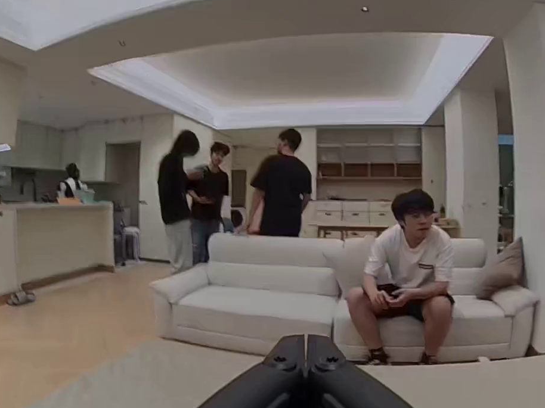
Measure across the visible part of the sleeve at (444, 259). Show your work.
Actual size: about 26.6 cm
Edge pixels: (442, 282), (447, 235)
Size in the image = sqrt((447 - 442)^2 + (282 - 235)^2) = 47 px
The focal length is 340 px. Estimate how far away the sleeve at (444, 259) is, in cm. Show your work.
Distance = focal length * actual size / size in the image = 340 * 26.6 / 47 = 192.4 cm
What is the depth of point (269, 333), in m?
2.109
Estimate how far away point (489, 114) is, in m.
3.659
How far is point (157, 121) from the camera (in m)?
5.075
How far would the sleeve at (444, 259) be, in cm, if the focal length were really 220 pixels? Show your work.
Distance = focal length * actual size / size in the image = 220 * 26.6 / 47 = 124.5 cm
